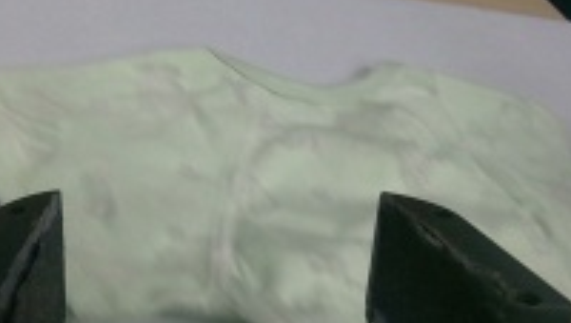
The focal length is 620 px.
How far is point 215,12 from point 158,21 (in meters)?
0.035

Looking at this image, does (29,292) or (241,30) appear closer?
(29,292)

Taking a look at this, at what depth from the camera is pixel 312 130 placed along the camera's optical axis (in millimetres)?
263

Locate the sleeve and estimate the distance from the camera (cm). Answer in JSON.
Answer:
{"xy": [32, 138], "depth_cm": 18.3}

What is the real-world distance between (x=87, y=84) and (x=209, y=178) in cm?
5.5

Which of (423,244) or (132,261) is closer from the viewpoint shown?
(423,244)

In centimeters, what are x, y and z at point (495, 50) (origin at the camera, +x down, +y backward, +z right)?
(-6.8, -42.1, 12.7)

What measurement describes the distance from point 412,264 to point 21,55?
0.164 metres

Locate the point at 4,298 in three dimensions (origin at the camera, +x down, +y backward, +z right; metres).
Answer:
(0.015, -0.065, -0.032)

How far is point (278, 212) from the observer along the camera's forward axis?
0.724 ft

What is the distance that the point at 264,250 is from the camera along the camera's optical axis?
0.205 m

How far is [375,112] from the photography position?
0.298m

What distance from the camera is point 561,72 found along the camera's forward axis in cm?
45.2

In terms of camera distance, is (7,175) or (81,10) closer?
(7,175)

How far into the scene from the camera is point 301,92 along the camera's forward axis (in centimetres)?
27.8

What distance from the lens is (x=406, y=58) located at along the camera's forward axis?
0.353 m

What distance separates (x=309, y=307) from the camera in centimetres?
19.9

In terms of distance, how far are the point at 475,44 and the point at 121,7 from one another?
9.51 inches
